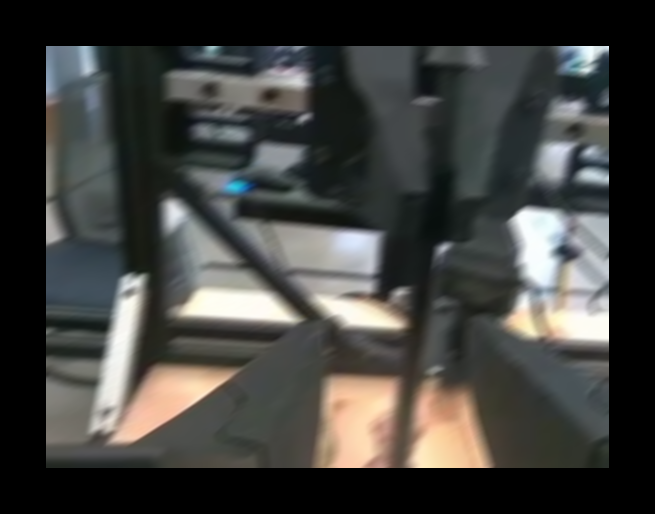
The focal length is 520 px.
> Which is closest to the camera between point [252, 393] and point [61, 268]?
Point [252, 393]
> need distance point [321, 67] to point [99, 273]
1705 mm
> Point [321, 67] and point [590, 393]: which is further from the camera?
Point [321, 67]
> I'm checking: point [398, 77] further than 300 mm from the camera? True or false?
False
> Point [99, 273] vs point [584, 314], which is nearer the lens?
Point [584, 314]
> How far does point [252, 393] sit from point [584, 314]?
760 mm
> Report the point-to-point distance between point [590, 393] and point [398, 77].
95 mm
